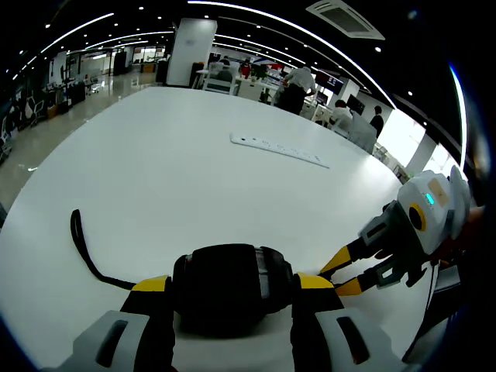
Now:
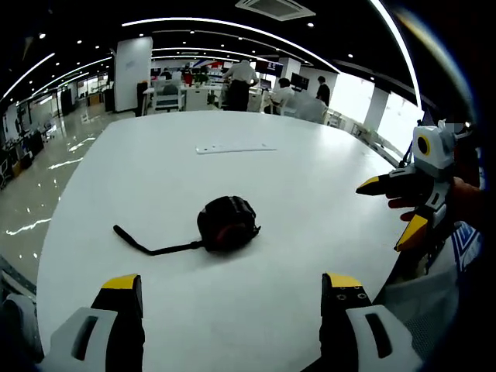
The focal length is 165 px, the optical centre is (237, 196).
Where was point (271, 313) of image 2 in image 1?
out of view
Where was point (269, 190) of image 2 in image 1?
[312, 228]
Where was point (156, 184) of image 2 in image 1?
[153, 170]
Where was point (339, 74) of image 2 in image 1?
[394, 109]
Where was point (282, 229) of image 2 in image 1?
hidden
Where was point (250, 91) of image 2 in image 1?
[305, 100]
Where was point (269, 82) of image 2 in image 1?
[325, 97]
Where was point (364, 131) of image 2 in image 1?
[404, 175]
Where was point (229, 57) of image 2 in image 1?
[290, 63]
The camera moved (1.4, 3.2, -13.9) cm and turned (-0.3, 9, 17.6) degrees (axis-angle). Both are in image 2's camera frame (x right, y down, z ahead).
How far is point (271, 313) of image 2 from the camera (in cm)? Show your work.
In image 1: out of view, so can't triangulate
Estimated depth ≈ 18.7 cm
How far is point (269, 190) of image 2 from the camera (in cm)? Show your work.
In image 1: (312, 228)
Lens distortion: too large to triangulate
Estimated depth ≈ 39.5 cm
